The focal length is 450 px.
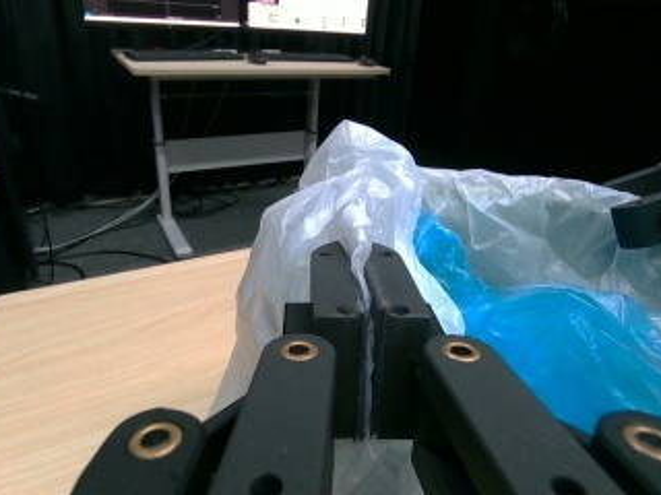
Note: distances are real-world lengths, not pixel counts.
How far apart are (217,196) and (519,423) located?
8.118ft

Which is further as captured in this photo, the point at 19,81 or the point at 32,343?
the point at 19,81

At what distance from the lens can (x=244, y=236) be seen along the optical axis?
206.1 cm

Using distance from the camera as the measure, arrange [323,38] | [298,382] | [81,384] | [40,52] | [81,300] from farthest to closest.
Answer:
[323,38], [40,52], [81,300], [81,384], [298,382]

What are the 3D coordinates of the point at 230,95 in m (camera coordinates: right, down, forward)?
(-0.473, -0.714, 2.086)

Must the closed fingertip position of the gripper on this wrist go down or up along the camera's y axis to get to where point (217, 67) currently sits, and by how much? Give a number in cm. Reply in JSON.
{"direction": "up", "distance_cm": 65.5}

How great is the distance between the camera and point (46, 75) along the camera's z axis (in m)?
1.779

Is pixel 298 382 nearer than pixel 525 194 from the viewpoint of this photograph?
Yes

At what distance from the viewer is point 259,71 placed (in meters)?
1.608

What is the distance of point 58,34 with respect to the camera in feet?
5.734

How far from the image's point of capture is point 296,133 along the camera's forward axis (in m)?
2.177

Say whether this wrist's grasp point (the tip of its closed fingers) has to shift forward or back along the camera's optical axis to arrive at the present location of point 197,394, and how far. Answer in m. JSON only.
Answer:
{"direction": "forward", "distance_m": 0.251}

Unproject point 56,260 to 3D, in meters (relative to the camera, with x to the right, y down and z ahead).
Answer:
(-1.118, 0.054, 1.775)

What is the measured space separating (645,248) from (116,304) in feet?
1.472

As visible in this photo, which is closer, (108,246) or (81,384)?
(81,384)

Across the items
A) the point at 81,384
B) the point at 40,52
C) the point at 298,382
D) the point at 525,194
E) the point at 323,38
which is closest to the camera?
the point at 298,382

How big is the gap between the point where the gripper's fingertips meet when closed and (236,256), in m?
0.467

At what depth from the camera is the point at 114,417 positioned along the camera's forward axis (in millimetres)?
338

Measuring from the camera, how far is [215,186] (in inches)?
98.23

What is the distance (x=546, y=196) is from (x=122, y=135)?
2.166 meters

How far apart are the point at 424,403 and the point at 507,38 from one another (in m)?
1.811

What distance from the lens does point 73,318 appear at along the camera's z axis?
433 mm

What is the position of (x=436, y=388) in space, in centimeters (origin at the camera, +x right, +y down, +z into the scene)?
(1.6, 2.1, 6.7)

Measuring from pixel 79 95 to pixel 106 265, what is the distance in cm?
76.0

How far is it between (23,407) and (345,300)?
36.9 cm

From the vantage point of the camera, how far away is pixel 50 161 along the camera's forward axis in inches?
76.51

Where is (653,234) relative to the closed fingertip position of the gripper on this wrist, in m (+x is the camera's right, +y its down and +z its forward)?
(0.152, -0.014, 0.109)
